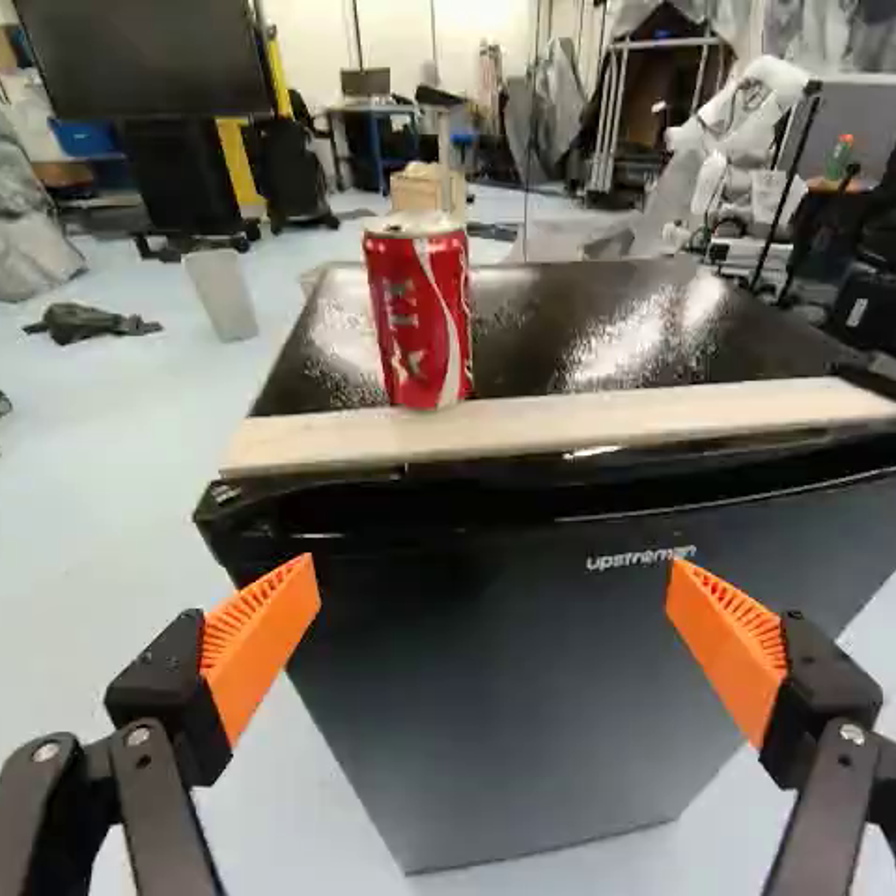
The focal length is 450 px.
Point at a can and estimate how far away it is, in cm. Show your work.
Position in the image: (420, 314)
Edge pixels: (373, 316), (468, 306)
Size in the image = sqrt((468 - 373)^2 + (316 - 306)^2) = 96 px
Actual size ≈ 5.4 cm
Depth = focal length * actual size / size in the image = 450 * 5.4 / 96 = 25.3 cm
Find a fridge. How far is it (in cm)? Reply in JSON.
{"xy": [508, 700], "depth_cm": 37.8}
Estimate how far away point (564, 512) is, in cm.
25.8
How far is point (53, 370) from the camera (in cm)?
208.6
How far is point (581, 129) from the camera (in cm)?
637.2
